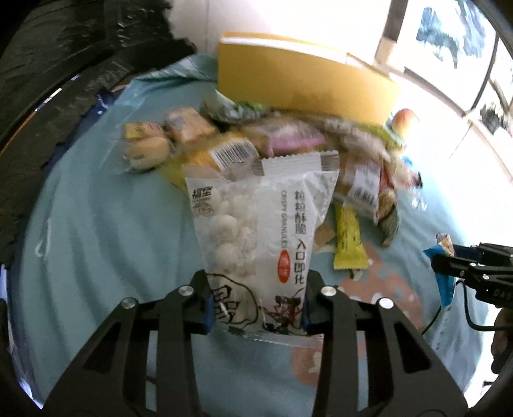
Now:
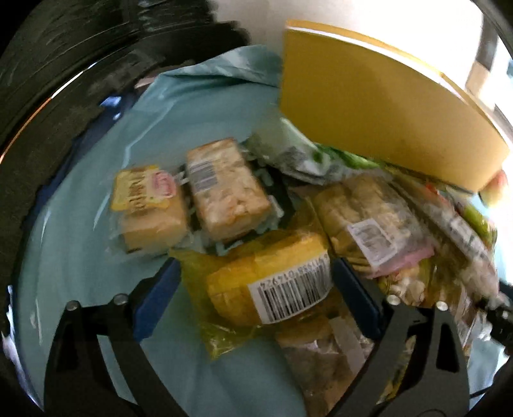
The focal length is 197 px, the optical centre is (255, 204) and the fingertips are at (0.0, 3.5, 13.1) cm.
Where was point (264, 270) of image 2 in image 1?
[215, 146]
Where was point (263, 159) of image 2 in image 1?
[210, 115]
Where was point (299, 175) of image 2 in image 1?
[228, 119]
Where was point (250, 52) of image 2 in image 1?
[197, 59]
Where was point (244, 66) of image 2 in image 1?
[193, 68]
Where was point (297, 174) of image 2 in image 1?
[226, 119]
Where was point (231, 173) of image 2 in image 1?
[192, 118]
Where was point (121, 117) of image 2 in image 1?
[106, 111]
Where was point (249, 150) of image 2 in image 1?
[201, 110]
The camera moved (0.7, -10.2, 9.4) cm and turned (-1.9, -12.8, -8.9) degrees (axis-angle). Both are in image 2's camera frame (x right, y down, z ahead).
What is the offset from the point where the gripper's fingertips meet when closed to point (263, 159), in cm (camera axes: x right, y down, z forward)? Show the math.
Same point in image 1: (210, 115)
Lens distortion: too large to triangulate
Estimated depth ≈ 14.9 cm
Right of the camera = (x - centre x) · depth / focal length = (263 - 255) · 14.9 / 197 = 0.6 cm
Down from the camera = (y - centre y) · depth / focal length = (159 - 204) · 14.9 / 197 = -3.4 cm
From the fingertips = (right, down, depth) - fingertips = (0.6, -3.4, 14.9) - (0.0, 3.5, 13.1) = (0.6, -6.9, 1.8) cm
Would closing now pinch that exact spot? no
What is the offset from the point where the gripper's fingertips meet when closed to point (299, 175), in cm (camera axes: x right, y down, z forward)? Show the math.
Same point in image 1: (228, 119)
Lens distortion: too large to triangulate
Estimated depth ≈ 13.9 cm
Right of the camera = (x - centre x) · depth / focal length = (299 - 255) · 13.9 / 197 = 3.1 cm
Down from the camera = (y - centre y) · depth / focal length = (175 - 204) · 13.9 / 197 = -2.0 cm
From the fingertips = (right, down, depth) - fingertips = (3.1, -2.0, 13.9) - (0.0, 3.5, 13.1) = (3.1, -5.5, 0.8) cm
Would closing now pinch that exact spot? no
